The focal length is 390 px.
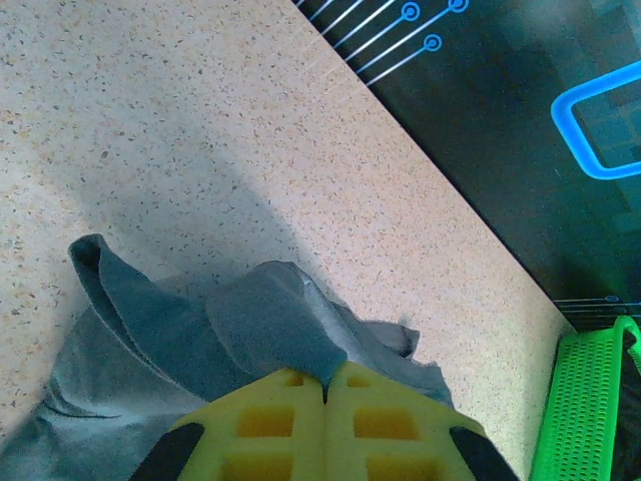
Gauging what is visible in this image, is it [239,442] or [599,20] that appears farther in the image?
[599,20]

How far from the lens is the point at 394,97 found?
0.448 metres

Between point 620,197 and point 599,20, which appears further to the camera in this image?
point 620,197

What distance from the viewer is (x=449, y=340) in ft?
1.531

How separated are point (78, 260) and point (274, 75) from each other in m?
0.231

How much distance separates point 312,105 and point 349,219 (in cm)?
11.8

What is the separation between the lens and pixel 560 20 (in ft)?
1.067

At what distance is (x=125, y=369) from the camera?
0.753ft

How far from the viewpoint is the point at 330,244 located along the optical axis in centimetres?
37.1

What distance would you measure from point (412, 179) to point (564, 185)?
182mm

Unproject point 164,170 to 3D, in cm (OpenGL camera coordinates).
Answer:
(-11.3, 5.0, -28.2)

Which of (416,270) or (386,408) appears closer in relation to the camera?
(386,408)

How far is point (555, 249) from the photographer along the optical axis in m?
0.558

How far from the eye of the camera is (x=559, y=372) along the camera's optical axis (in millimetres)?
610

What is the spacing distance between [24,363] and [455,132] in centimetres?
44.9

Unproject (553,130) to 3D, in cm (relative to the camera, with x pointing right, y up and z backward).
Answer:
(24.7, 11.6, -40.9)

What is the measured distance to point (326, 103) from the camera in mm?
395

